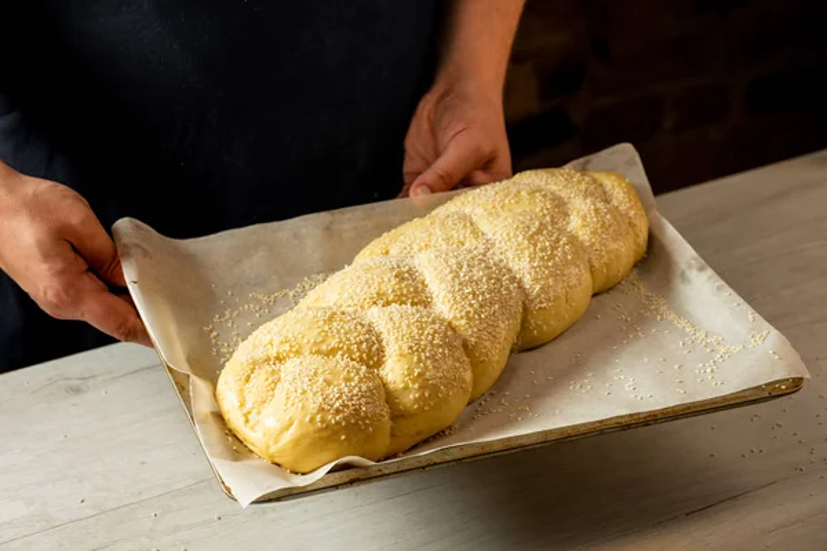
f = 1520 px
What is the direct line distance between the parchment paper at pixel 534,387 and pixel 33,32, in cm? Use a full sentence. The Euclidean distance from the parchment paper at pixel 534,387 to pixel 33,32 measures 52.2 cm.
The braided challah dough at pixel 432,318 is how far from the camera, in cm? Use a full sentence. The braided challah dough at pixel 432,318 appears at a camera distance of 112.6 cm.
which one closer to camera, pixel 258,404 or pixel 758,194? Use a full sentence. When pixel 258,404 and pixel 758,194 are compared by distance to the camera, the closer is pixel 258,404.
How much distance lies between pixel 258,404 and the braided challah dough at pixel 432,318, point to point, in cm? Use a full sentence. Between pixel 258,404 and the braided challah dough at pixel 432,318, the distance is 15.0 cm.
how far apart pixel 758,194 and pixel 491,237
(Unit: cm) Use a full sentence. Measured in 3D, the distance from pixel 758,194 to pixel 491,237 is 34.7 cm.
Need depth of the parchment paper from the camera. (Unit: cm) Use a full sentence. Seen from the camera, the parchment paper lies at a depth of 115.0 cm.
